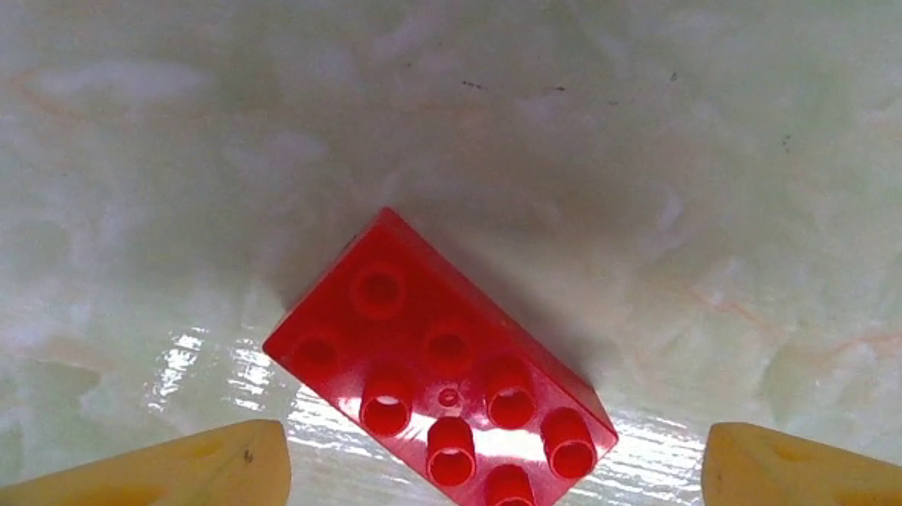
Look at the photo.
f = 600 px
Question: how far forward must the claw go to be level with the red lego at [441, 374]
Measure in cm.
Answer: 1.3

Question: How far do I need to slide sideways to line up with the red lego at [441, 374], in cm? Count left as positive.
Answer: +1.0

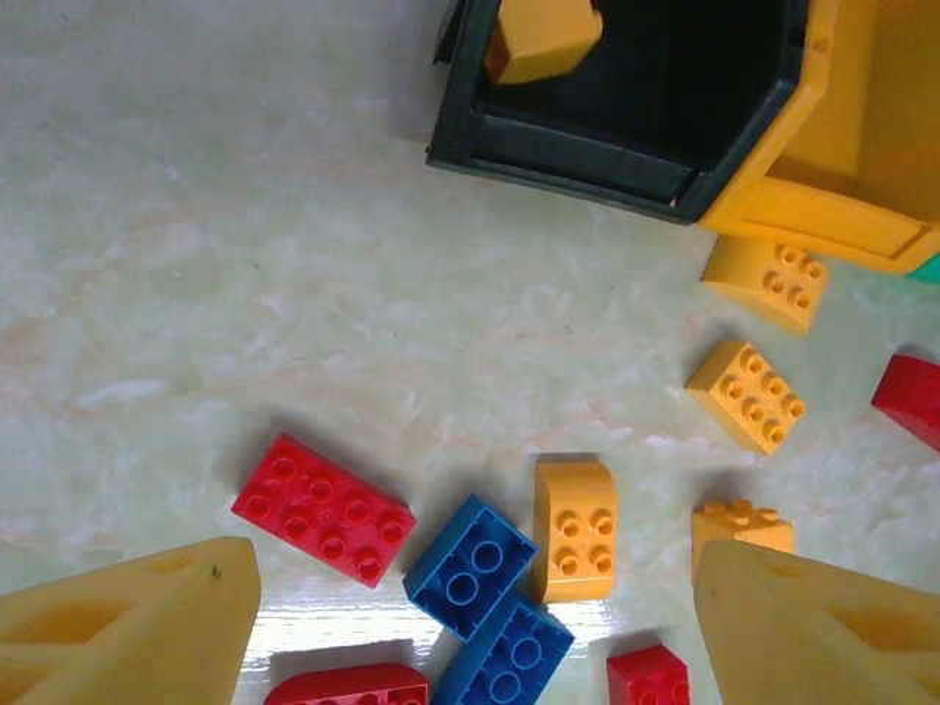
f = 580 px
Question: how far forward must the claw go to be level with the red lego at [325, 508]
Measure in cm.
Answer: 9.4

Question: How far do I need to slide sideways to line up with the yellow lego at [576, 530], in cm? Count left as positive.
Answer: -4.2

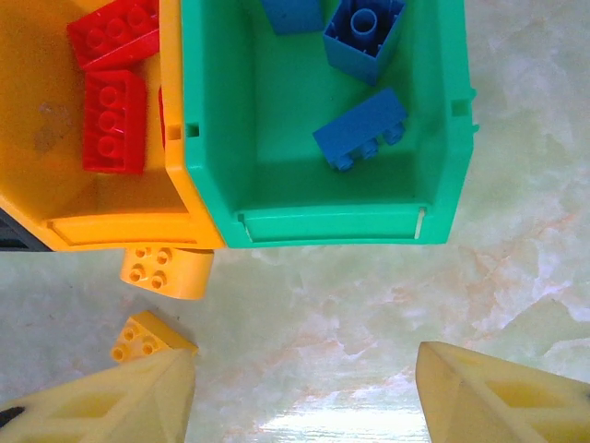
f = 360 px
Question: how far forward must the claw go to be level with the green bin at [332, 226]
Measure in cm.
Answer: 10.2

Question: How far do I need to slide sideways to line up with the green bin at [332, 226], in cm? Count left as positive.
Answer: -1.6

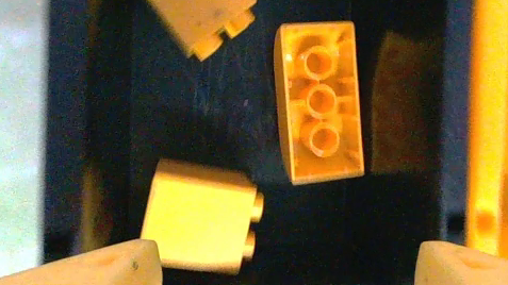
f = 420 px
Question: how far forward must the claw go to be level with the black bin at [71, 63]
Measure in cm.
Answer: 2.5

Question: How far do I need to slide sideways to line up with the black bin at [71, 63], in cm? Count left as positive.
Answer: +5.4

